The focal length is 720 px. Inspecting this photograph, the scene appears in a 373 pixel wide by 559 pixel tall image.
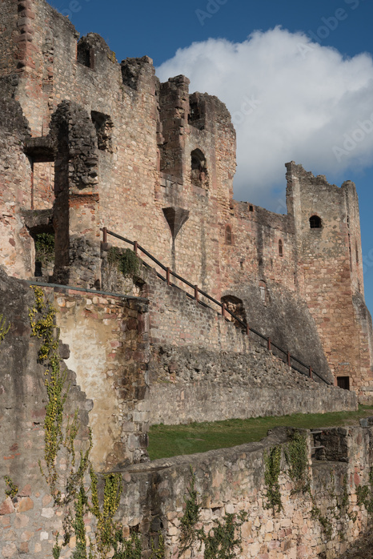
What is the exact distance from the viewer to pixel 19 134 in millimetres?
17800

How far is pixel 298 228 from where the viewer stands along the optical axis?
3443cm

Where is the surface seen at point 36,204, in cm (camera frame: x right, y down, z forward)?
(-421, -210, 2010)

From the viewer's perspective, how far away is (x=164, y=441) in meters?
12.1

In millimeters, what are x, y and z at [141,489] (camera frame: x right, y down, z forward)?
(-513, 2378, 8189)

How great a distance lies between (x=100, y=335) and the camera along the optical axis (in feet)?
29.0

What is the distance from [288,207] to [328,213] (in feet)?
6.21

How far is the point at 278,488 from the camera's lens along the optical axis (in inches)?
416

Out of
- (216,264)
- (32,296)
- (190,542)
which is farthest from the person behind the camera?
(216,264)

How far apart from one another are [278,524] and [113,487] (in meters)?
3.60

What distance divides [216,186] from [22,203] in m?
12.5

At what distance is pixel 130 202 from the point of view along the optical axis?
23636 mm

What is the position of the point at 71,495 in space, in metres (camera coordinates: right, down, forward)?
(-1.18, 2.22, 7.43)

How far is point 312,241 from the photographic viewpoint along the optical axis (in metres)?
34.3

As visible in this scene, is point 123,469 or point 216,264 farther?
point 216,264

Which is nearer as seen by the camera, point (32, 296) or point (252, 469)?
point (32, 296)

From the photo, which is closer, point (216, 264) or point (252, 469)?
point (252, 469)

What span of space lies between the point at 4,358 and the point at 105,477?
6.13 feet

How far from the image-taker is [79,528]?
7.44m

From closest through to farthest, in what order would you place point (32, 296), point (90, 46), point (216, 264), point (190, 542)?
point (32, 296), point (190, 542), point (90, 46), point (216, 264)

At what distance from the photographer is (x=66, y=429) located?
7.47 m

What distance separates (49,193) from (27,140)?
2641 millimetres

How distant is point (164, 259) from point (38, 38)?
27.4 feet
